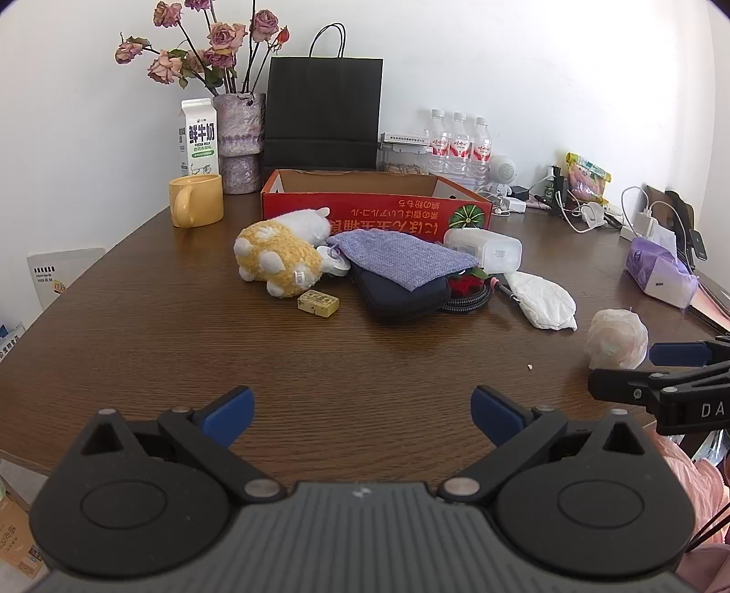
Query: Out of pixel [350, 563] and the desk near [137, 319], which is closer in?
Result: Looks like pixel [350, 563].
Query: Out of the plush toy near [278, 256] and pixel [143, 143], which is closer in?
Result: Looks like the plush toy near [278, 256].
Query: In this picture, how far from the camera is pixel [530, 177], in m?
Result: It's 0.883 m away.
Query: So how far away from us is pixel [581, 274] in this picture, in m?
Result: About 0.443 m.
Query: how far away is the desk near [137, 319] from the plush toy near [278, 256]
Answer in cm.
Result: That's roughly 15.1 cm.
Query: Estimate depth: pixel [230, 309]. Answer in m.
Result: Pixel [230, 309] sits about 0.297 m away.
